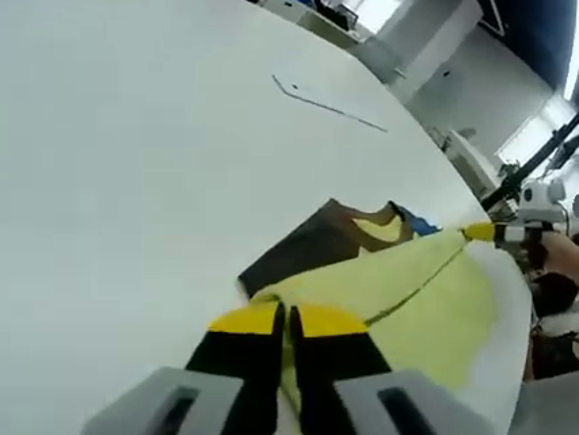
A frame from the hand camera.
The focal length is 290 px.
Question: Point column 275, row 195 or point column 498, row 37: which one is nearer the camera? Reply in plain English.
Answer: Closer: point column 275, row 195

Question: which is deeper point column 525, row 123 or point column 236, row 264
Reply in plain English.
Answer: Farther: point column 525, row 123

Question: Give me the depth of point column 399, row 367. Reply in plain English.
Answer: 183 mm from the camera.

